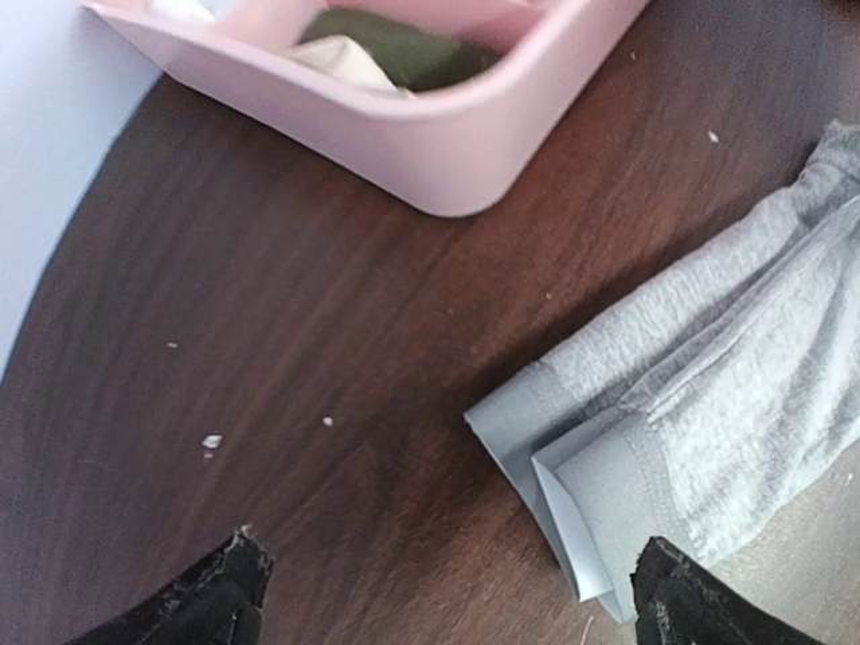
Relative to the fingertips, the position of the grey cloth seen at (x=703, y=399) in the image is higher.
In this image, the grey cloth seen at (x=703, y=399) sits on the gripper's right.
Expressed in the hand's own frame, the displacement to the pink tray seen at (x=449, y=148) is 0 mm right, 85 mm up and 55 mm forward.
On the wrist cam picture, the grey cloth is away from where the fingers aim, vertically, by 16 mm up.
